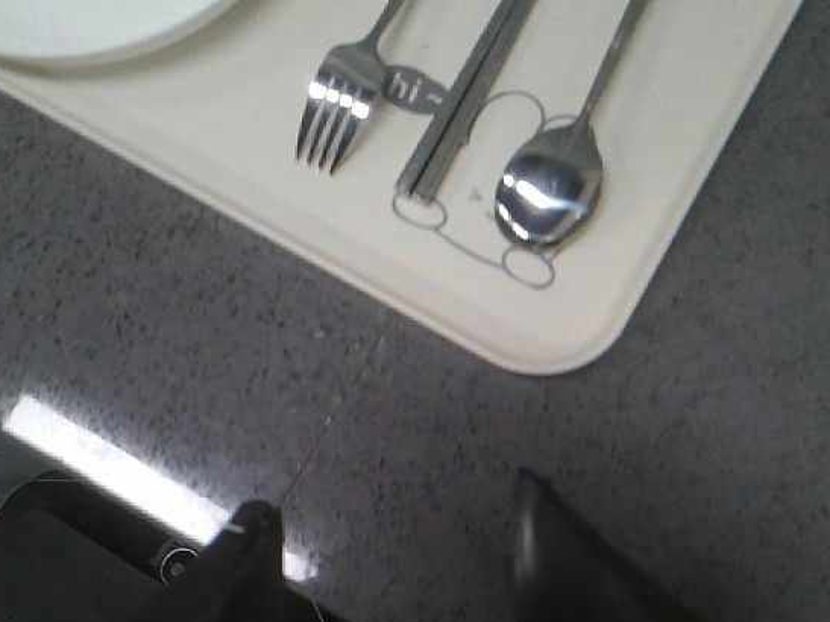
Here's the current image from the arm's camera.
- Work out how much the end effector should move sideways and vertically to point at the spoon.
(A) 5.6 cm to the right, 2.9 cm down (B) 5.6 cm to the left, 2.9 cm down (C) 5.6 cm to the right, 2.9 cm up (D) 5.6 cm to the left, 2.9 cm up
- (C)
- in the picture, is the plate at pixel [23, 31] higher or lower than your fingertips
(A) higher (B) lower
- (A)
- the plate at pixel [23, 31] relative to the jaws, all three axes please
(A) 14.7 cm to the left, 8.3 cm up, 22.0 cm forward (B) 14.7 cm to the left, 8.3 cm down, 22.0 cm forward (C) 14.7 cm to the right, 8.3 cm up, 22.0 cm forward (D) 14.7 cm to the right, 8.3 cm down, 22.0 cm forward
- (A)
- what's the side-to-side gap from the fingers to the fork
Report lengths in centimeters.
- 2.0 cm to the left
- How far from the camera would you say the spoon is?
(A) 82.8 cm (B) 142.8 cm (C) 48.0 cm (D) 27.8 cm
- (D)
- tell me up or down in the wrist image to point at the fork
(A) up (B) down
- (A)
